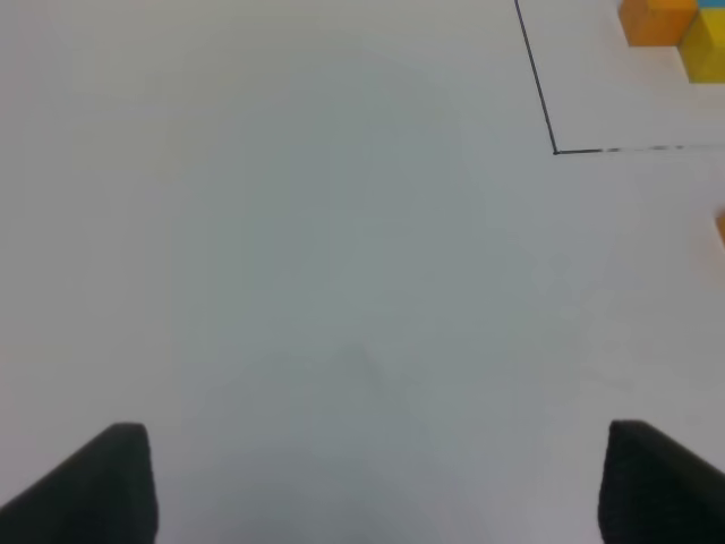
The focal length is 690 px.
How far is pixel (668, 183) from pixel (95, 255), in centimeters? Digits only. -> 39.4
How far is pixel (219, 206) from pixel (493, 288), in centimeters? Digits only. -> 19.3
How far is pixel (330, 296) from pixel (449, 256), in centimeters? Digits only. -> 8.4
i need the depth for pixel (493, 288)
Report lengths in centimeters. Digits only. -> 44.9
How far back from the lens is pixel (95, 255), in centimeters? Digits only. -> 45.4
